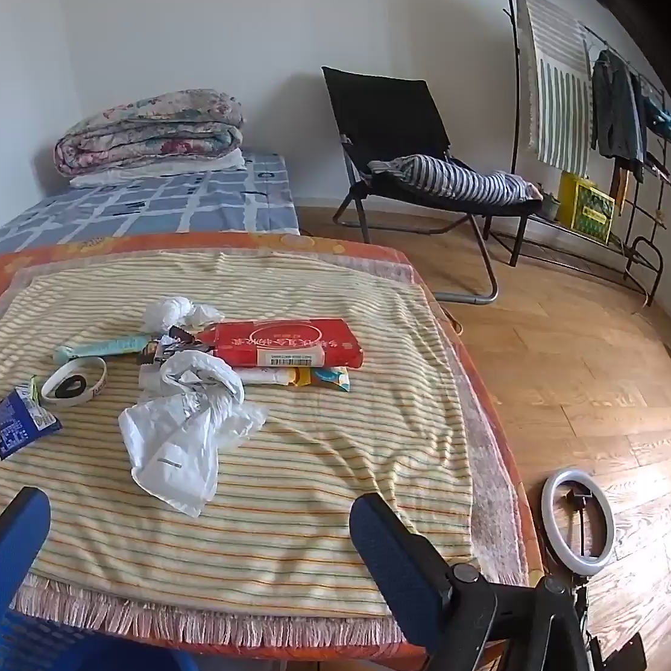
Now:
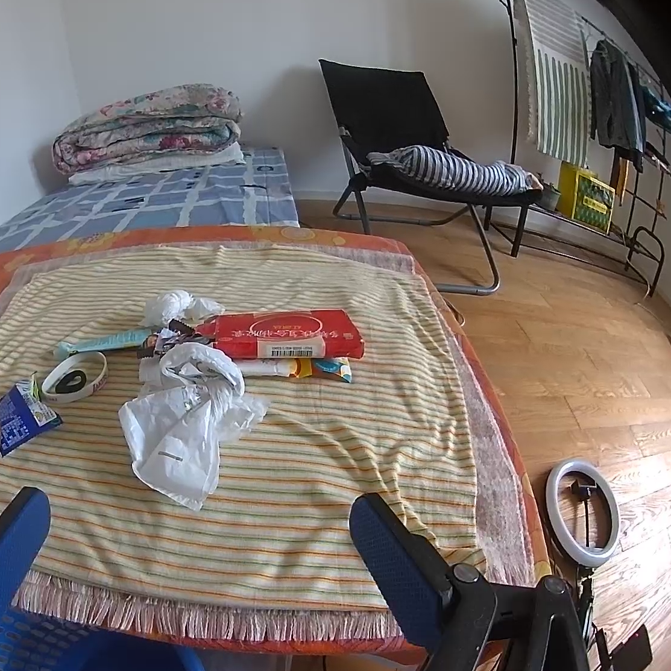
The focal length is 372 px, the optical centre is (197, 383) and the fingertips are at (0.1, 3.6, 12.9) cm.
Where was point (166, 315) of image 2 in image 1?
[167, 321]
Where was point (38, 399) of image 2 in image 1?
[37, 403]
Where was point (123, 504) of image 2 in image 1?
[122, 509]
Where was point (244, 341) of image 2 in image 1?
[244, 349]
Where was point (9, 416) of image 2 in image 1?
[9, 420]
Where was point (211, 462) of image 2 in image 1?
[209, 469]
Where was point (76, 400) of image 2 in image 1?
[76, 404]
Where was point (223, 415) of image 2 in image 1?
[222, 422]
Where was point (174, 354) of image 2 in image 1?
[174, 362]
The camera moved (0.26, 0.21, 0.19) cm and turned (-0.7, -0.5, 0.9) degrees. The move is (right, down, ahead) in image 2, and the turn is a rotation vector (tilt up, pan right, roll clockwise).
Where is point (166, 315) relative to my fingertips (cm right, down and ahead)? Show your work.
In image 1: (167, 321)
Lens distortion: small
Without the rotation = (167, 321) rotated by (0.7, 0.5, -0.9) degrees = (169, 317)
Parallax in x = 169 - 166 = 3 px, too small to triangulate
Depth by eye: about 37.3 cm
Right of the camera: about -3.1 cm
Down from the camera: about -7.0 cm
Offset = (right, down, depth) - fingertips = (-3.1, -7.0, 37.3) - (0.1, 3.6, 12.9) = (-3.2, -10.6, 24.4) cm
Between the fingers? no
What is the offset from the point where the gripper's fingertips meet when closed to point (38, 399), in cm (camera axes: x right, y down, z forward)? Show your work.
In image 1: (37, 403)
Lens distortion: small
Without the rotation = (37, 403) rotated by (0.7, 0.5, -0.9) degrees = (41, 401)
Parallax in x = 41 - 38 = 3 px, too small to triangulate
Depth by eye: about 34.5 cm
Right of the camera: about -15.8 cm
Down from the camera: about 1.5 cm
Offset = (right, down, depth) - fingertips = (-15.8, 1.5, 34.5) - (0.1, 3.6, 12.9) = (-15.9, -2.1, 21.6) cm
Between the fingers? no
